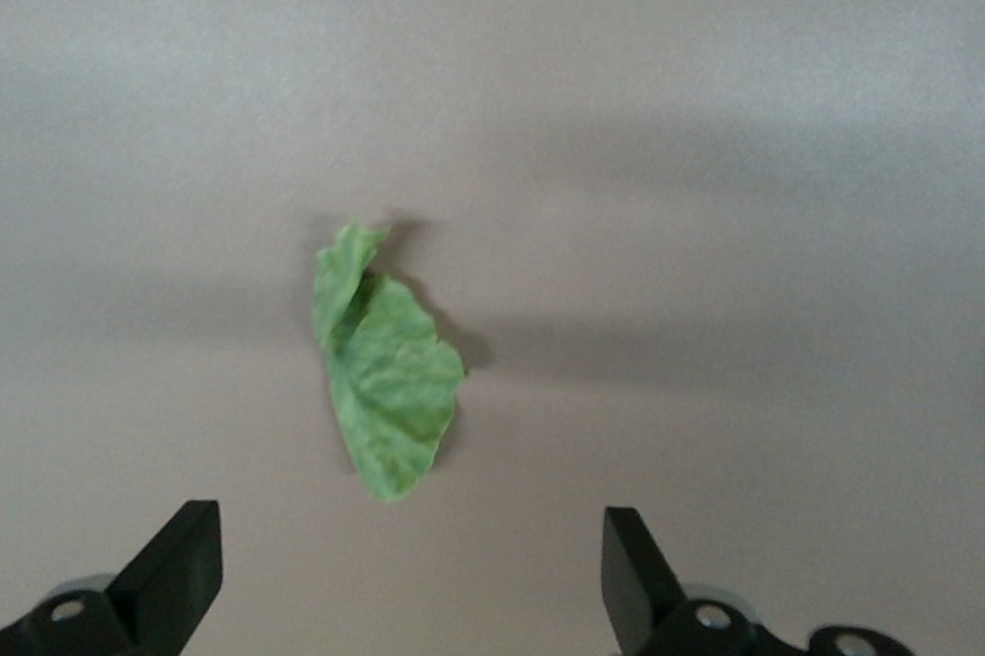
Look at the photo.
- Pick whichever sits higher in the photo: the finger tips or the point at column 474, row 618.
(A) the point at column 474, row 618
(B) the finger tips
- B
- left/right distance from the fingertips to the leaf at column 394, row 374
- 1.9 centimeters left.
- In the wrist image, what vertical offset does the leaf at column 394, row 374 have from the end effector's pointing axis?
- 1.0 centimeters up.
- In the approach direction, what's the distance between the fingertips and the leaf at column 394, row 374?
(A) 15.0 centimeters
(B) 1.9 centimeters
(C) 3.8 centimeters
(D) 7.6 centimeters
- A
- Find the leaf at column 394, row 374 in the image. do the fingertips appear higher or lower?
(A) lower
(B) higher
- A
